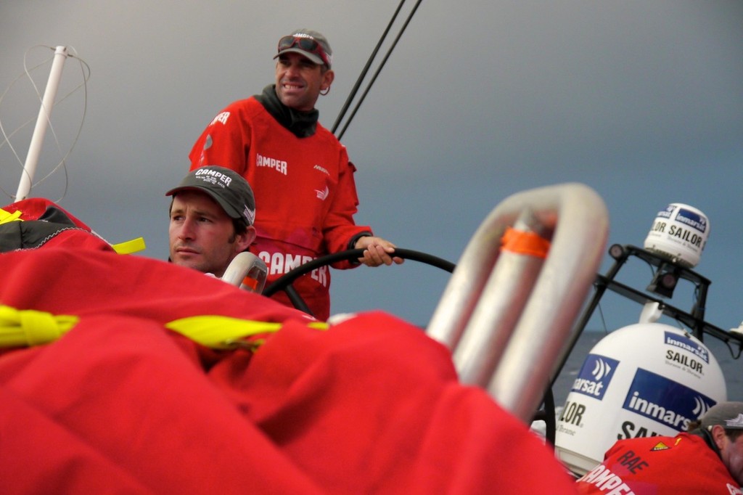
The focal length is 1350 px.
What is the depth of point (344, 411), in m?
1.933
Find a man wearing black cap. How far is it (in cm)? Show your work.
Position in the image: (293, 172)
Edges: (280, 40), (327, 316)
Size in pixels = √((327 - 280)² + (316 - 40)²) = 280 px
Physical size ≈ 91.1 cm
Depth = focal length · physical size / size in pixels = 1350 · 91.1 / 280 = 439.2 cm
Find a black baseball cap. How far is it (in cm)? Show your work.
Position in the image: (222, 190)
Edges: (188, 175), (255, 206)
Size in pixels = √((255 - 188)² + (206 - 175)²) = 74 px
Physical size ≈ 18.7 cm
Depth = focal length · physical size / size in pixels = 1350 · 18.7 / 74 = 341.1 cm
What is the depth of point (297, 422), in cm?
196.0
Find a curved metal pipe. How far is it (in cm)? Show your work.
Position in the image: (508, 299)
Edges: (480, 383), (574, 183)
Size in pixels = √((574 - 480)² + (383 - 183)²) = 221 px
Physical size ≈ 32.9 cm
Depth = focal length · physical size / size in pixels = 1350 · 32.9 / 221 = 201.0 cm
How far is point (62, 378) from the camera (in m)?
1.938
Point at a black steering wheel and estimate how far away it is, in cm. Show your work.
Position in the image: (403, 254)
Edges: (305, 263), (554, 403)
Size in pixels = √((554 - 305)² + (403 - 263)²) = 286 px
Physical size ≈ 72.6 cm
Depth = focal length · physical size / size in pixels = 1350 · 72.6 / 286 = 342.7 cm
